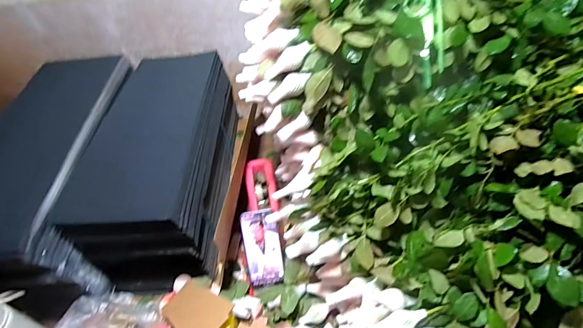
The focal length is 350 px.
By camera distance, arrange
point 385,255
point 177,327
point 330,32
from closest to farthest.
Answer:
point 330,32
point 385,255
point 177,327

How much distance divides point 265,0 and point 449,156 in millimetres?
401

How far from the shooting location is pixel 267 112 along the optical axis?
2.063 ft

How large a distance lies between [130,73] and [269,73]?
544 millimetres

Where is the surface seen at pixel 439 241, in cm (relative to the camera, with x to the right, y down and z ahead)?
(23.9, 12.4, 56.7)

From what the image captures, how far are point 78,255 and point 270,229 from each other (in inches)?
14.53

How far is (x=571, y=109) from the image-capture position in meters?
0.599

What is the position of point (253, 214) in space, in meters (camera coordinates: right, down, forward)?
(-0.079, 0.104, 0.740)

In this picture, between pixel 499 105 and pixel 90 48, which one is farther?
pixel 90 48

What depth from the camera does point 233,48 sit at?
0.998 meters

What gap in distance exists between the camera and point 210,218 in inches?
30.71

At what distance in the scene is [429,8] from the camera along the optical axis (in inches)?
22.23

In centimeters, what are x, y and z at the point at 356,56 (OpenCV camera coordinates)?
(10.4, -17.0, 55.8)

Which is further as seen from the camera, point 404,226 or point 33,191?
point 33,191

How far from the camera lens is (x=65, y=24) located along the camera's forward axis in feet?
3.064

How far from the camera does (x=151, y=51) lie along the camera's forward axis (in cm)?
98.0

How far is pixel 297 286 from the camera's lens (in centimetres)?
71.6

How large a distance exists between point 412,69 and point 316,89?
6.63 inches

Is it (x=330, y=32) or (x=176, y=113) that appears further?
(x=176, y=113)

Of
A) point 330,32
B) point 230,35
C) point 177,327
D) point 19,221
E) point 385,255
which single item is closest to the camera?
point 330,32

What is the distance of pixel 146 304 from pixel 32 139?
1.540 feet

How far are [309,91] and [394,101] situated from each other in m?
0.167

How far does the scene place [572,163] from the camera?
550 mm
